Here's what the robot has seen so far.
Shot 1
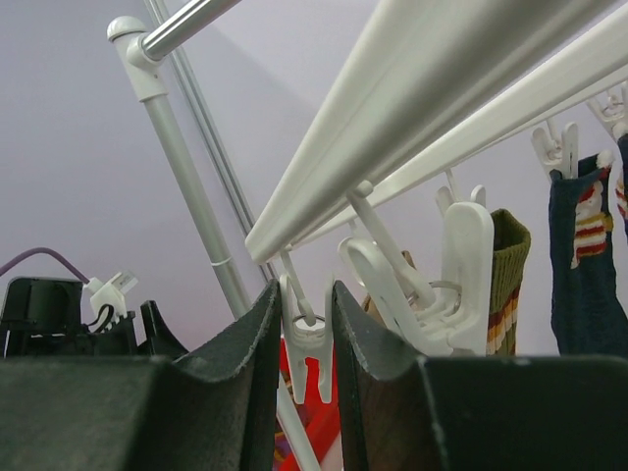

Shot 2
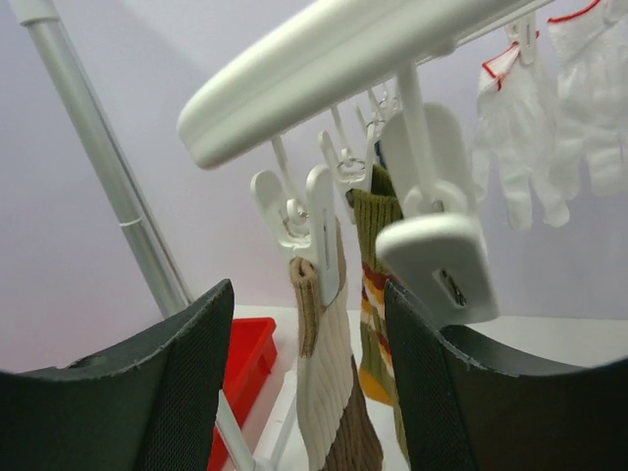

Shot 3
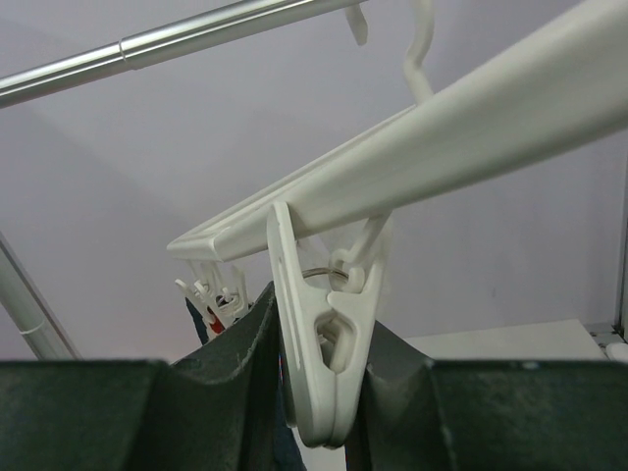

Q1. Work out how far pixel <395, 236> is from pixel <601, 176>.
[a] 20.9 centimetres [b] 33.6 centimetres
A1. [b] 33.6 centimetres

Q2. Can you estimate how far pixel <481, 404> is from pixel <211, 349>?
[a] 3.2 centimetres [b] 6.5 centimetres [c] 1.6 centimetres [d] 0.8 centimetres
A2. [b] 6.5 centimetres

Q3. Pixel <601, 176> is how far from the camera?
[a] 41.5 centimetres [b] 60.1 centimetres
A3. [b] 60.1 centimetres

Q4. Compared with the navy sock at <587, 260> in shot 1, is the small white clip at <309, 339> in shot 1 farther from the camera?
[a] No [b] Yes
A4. [a] No

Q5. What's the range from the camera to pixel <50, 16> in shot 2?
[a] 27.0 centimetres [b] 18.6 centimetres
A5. [a] 27.0 centimetres

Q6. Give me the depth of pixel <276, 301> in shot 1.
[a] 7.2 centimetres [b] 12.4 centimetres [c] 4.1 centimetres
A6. [b] 12.4 centimetres

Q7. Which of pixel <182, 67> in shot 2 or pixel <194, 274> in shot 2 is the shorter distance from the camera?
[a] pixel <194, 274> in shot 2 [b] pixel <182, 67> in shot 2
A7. [b] pixel <182, 67> in shot 2

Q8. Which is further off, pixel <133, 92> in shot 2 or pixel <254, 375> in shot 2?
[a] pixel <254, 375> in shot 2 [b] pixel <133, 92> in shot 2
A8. [b] pixel <133, 92> in shot 2

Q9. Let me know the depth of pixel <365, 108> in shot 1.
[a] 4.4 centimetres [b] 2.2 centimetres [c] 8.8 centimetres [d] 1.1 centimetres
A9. [c] 8.8 centimetres

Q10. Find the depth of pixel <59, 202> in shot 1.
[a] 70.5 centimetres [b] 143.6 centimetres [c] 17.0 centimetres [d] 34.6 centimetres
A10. [a] 70.5 centimetres

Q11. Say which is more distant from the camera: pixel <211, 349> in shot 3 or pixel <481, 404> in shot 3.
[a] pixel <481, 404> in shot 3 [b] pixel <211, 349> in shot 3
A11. [b] pixel <211, 349> in shot 3

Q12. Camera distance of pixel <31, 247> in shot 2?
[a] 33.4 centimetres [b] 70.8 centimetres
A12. [b] 70.8 centimetres

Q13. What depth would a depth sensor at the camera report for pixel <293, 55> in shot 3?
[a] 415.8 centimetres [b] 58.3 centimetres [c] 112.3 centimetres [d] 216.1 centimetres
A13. [b] 58.3 centimetres

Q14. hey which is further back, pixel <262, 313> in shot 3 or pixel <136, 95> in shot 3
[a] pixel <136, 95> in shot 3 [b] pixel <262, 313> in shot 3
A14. [a] pixel <136, 95> in shot 3

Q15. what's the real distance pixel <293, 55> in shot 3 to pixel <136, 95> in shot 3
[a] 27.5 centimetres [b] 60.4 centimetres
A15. [a] 27.5 centimetres

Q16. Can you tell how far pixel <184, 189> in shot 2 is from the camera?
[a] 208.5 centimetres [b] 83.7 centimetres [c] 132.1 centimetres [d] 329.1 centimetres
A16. [b] 83.7 centimetres

